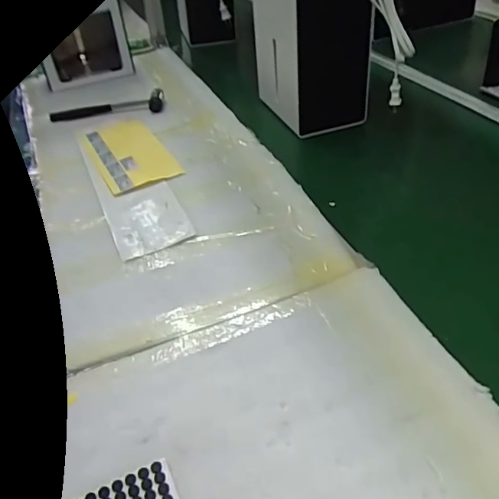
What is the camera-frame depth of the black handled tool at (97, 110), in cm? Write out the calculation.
Opposite edges: (52, 122), (164, 96)
True span parallel to the image plane ≈ 24.4 cm
Apparent span = √((164 - 52)² + (122 - 96)²) = 115 px
Focal length ≈ 510 px
Distance from the camera = focal length × true span / apparent span = 510 × 24.4 / 115 = 108.2 cm
